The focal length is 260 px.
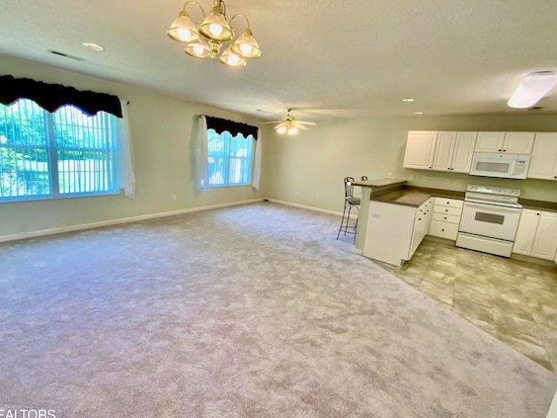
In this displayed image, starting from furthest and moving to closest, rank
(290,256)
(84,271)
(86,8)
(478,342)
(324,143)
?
(324,143) > (290,256) > (84,271) > (478,342) > (86,8)

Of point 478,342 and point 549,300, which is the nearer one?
point 478,342

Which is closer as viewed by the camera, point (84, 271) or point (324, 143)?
point (84, 271)

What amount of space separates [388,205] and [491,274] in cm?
172

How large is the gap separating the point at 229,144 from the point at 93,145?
3.16m

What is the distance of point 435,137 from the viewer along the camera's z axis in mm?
5111

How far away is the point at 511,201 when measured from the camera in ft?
14.7

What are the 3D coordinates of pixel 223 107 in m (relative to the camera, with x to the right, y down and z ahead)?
(-1.31, -2.42, 5.95)

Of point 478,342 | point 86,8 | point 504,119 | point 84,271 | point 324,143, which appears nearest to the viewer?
point 86,8

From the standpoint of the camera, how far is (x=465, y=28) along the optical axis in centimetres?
189

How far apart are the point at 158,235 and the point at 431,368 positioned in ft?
13.0

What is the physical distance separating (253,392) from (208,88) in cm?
417

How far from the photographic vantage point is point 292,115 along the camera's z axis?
20.6 ft

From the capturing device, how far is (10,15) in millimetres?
2101

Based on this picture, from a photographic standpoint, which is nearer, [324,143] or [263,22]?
[263,22]

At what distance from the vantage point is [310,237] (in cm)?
479

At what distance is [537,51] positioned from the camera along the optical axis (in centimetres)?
218

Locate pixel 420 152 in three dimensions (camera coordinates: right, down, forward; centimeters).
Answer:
(289, -117, 529)

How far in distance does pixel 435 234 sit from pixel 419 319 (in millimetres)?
3083

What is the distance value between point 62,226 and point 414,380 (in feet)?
16.6

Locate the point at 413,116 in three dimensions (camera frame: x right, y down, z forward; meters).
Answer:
(2.90, -2.02, 5.55)

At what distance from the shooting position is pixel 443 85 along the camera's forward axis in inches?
128

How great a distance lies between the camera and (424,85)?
3.31 meters
